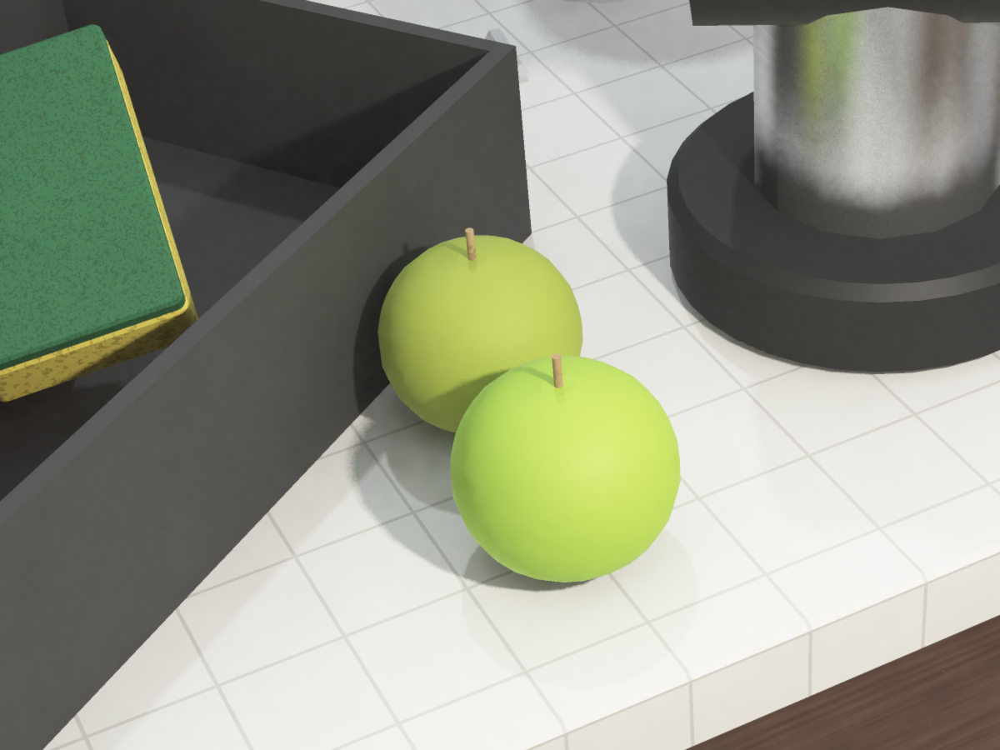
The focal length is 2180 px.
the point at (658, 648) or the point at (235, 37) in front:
The point at (658, 648).
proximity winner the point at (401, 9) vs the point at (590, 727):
The point at (590, 727).
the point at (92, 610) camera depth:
591 mm.
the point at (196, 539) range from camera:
627 mm.
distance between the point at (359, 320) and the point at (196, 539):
92 mm.
